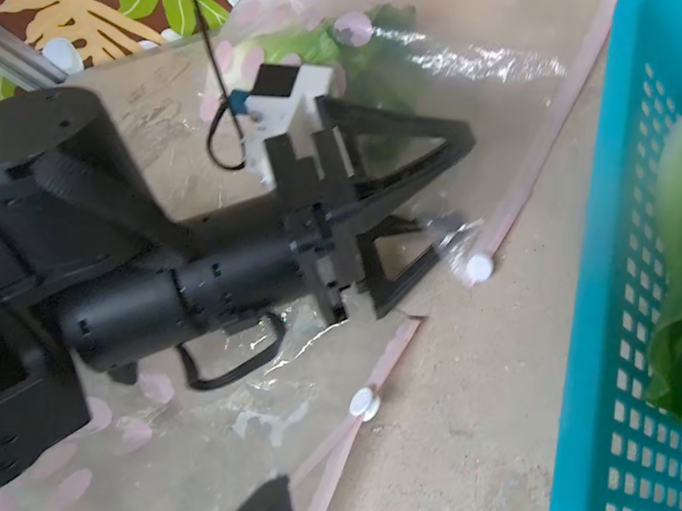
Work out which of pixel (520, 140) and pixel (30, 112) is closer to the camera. Pixel (30, 112)
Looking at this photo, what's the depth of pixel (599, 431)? Approx. 7.0 in
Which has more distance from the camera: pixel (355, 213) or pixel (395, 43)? Pixel (395, 43)
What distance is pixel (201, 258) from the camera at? Approx. 11.7 in
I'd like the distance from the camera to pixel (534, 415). Approx. 11.6 in
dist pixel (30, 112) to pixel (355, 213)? Approx. 5.3 in
